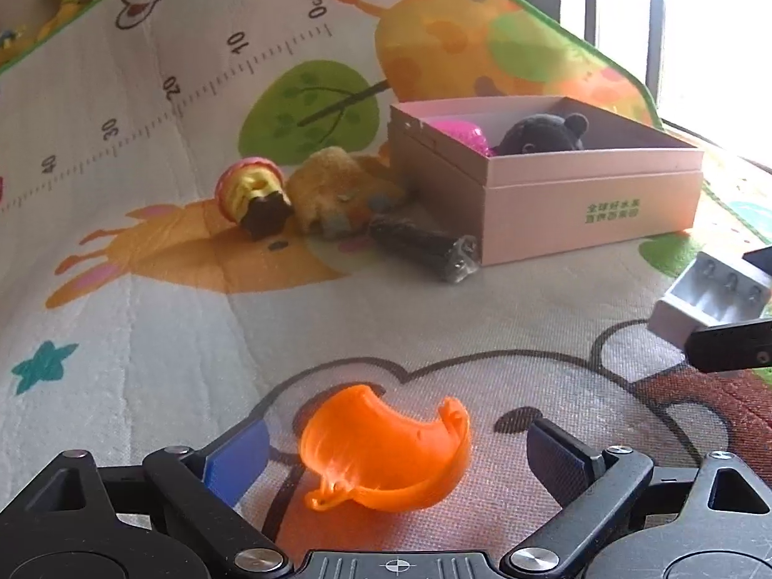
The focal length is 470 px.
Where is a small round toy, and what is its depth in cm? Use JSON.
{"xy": [371, 455], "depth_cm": 12.7}
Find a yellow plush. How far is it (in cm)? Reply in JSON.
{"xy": [337, 190], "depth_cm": 33.9}
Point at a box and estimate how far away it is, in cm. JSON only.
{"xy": [636, 181], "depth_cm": 27.8}
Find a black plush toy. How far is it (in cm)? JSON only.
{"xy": [538, 133], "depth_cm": 32.2}
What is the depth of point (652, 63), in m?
2.25
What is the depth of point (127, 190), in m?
0.46
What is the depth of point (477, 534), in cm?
14.2
